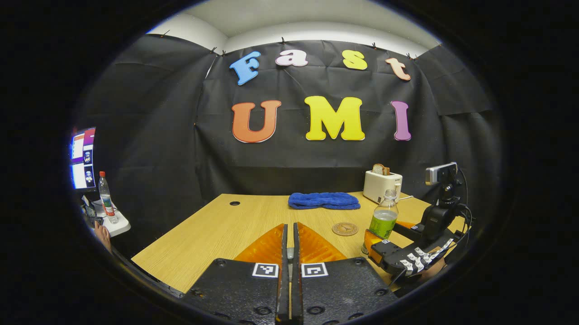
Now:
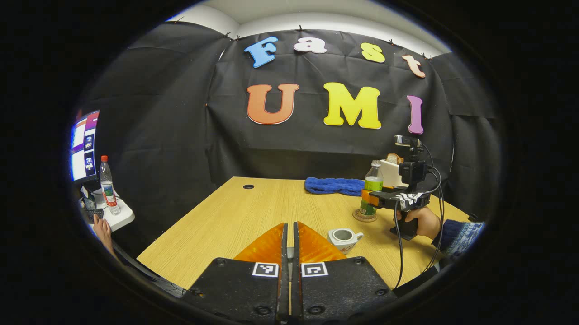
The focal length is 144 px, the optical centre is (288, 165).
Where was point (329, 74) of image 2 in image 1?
[309, 88]
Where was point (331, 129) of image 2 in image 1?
[314, 144]
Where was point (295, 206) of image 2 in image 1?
[276, 221]
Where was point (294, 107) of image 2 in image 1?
[276, 124]
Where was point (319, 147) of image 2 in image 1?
[302, 162]
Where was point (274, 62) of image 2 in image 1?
[257, 78]
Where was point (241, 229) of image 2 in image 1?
[222, 242]
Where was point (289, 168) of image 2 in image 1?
[274, 184]
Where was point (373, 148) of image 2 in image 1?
[358, 160]
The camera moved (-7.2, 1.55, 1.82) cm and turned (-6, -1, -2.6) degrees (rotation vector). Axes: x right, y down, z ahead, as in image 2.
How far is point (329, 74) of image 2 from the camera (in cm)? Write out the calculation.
Same point in image 1: (309, 88)
Lens distortion: too large to triangulate
Estimated depth ≈ 68.5 cm
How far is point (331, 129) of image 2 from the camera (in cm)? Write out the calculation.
Same point in image 1: (314, 144)
Lens distortion: too large to triangulate
Estimated depth ≈ 73.1 cm
